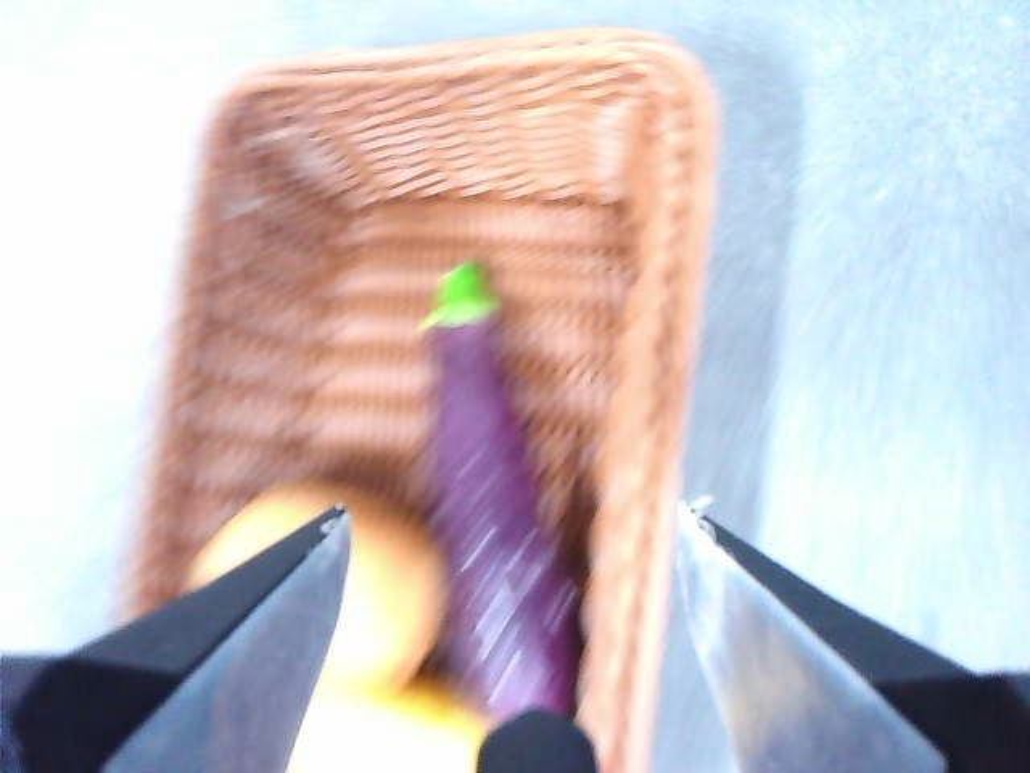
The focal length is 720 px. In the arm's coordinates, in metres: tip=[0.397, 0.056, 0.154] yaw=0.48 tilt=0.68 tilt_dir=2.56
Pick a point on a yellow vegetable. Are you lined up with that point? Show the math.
Yellow vegetable: at (388, 730)
Spot straight below the gripper: (628, 531)
Error right in the picture: about 0.019 m (measured parallel to the ground, though from here the point appears left of the landing spot)
Error up in the picture: about -0.016 m
Picture right, in the arm's axes = (cos(yaw), sin(yaw)) = (cos(0.48), sin(0.48)) = (0.887, 0.462)
Picture up, in the arm's axes = (-sin(yaw), cos(yaw)) = (-0.462, 0.887)
Move = error right * picture right + error up * picture up = 0.019 * (0.887, 0.462) + (-0.016) * (-0.462, 0.887) = (0.024, -0.005) m
Goal = tip + move = (0.397, 0.056) + (0.024, -0.005) = (0.421, 0.051) m
Distance to move = sqrt(0.024^2 + (-0.005)^2) = 0.025 m
Lined up (within 0.02 m)? 0.025 >= 0.02, so no
